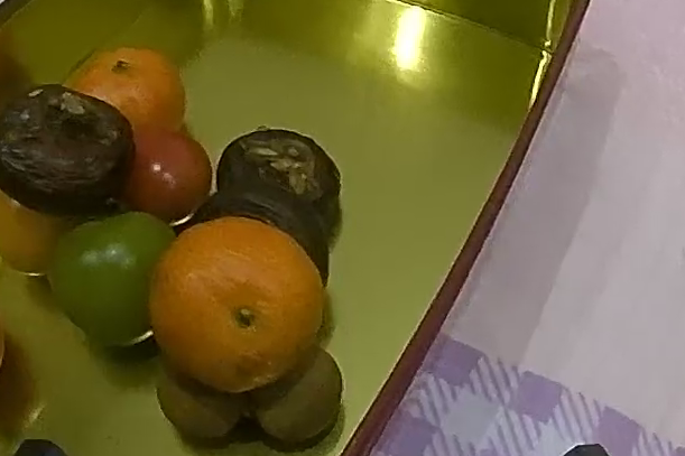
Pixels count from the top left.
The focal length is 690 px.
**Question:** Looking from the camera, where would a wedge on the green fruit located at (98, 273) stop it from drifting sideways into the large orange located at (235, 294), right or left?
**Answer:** right

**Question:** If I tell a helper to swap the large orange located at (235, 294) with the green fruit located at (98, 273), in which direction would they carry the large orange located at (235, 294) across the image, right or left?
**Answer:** left

